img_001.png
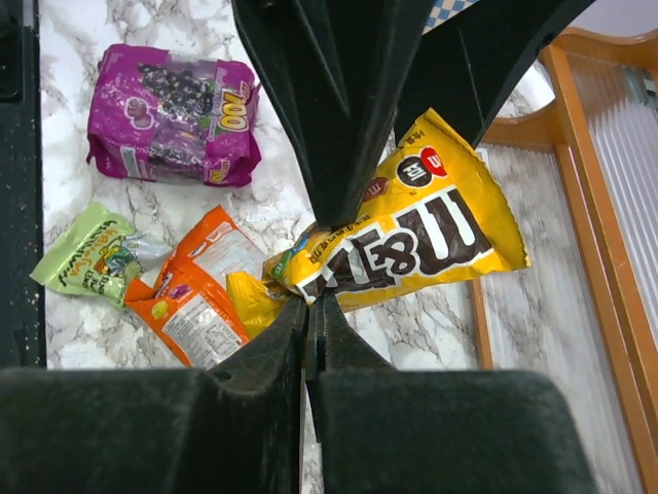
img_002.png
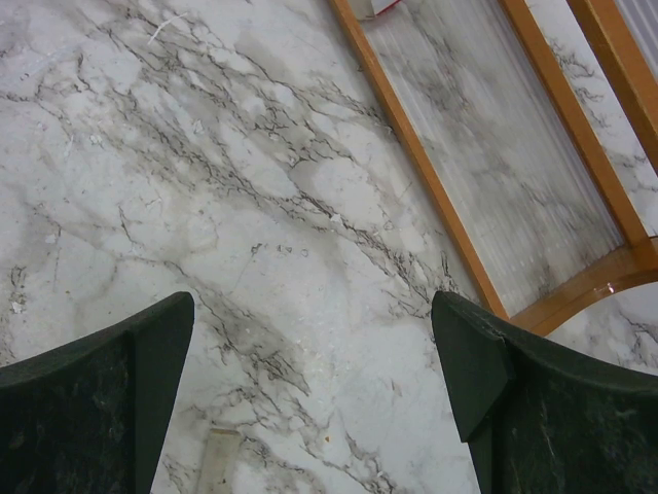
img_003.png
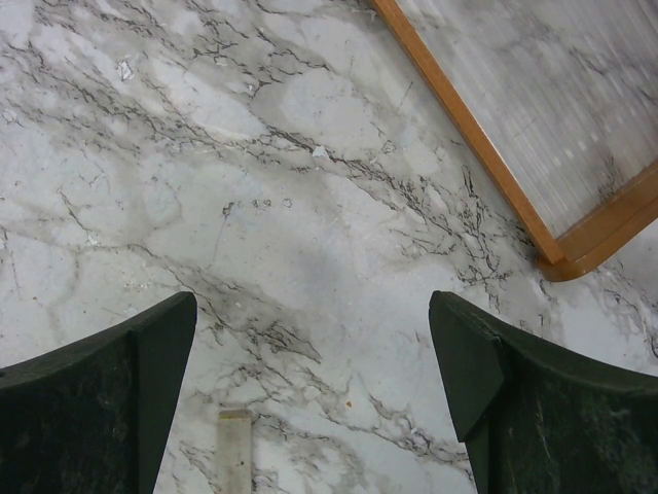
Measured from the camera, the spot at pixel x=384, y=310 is 260 millimeters away.
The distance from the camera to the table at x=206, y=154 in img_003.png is 242 millimeters.
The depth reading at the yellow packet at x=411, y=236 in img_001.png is 133 millimeters.
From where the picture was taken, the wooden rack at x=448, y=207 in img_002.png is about 310 millimeters away.
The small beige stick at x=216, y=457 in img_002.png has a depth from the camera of 255 millimeters.
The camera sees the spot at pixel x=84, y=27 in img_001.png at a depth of 478 millimeters.
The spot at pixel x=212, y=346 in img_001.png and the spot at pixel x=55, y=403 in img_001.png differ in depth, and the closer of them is the spot at pixel x=55, y=403 in img_001.png.
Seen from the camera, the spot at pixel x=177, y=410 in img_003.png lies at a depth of 248 millimeters.
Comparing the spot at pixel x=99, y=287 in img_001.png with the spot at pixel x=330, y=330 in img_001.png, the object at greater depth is the spot at pixel x=99, y=287 in img_001.png.
